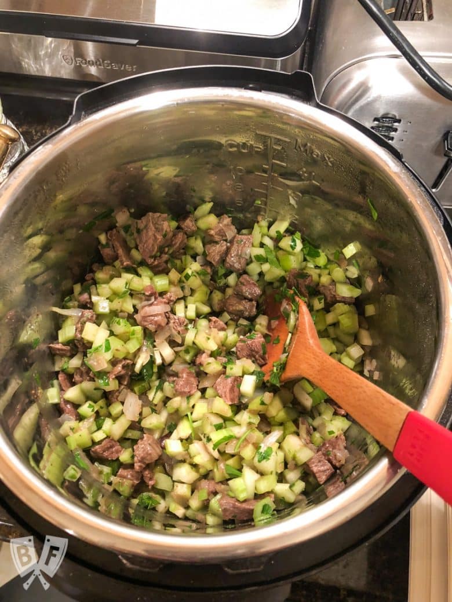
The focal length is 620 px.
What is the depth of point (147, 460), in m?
0.335
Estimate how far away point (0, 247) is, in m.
0.303
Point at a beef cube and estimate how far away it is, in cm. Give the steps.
Pixel: (152, 234)
Endpoints: (144, 260), (159, 213)
Size in pixels = sqrt((159 - 144)**2 + (260 - 213)**2) = 49 px
True size ~ 3.0 cm
Distance from the camera = focal length * true size / size in pixels = 620 * 3.0 / 49 = 38.0 cm
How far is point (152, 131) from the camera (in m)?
0.329
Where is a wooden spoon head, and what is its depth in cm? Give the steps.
Pixel: (297, 340)
Endpoints: (290, 380), (295, 297)
Size in pixels = sqrt((295 - 290)**2 + (380 - 297)**2) = 83 px
True size ~ 4.7 cm
Distance from the camera = focal length * true size / size in pixels = 620 * 4.7 / 83 = 35.1 cm
